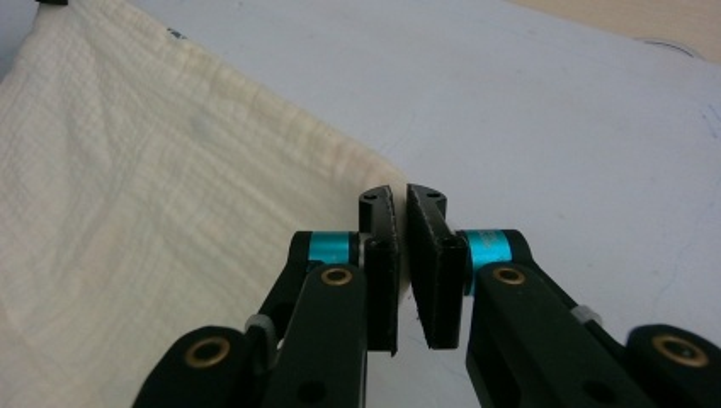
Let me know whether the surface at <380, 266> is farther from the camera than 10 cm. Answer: No
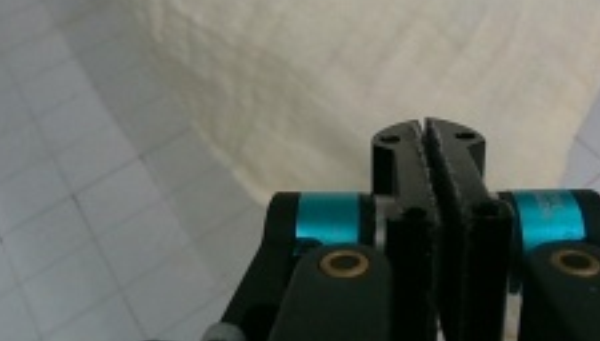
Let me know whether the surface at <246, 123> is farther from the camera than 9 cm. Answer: Yes
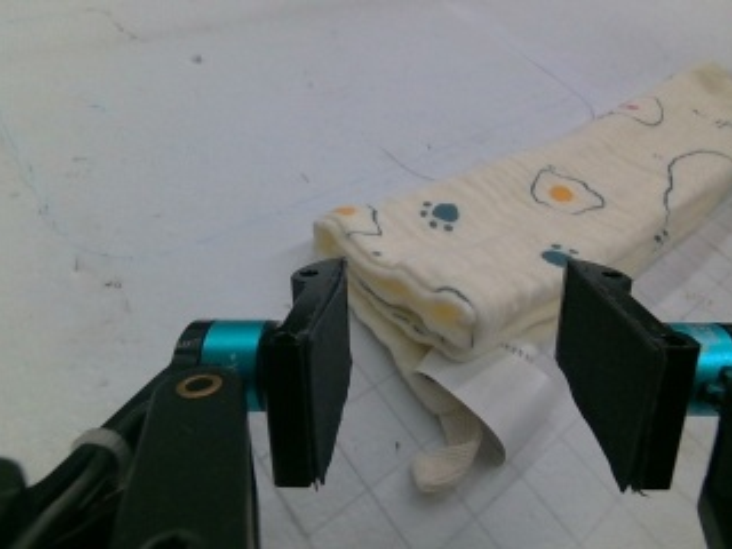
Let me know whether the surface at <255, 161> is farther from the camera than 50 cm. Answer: No
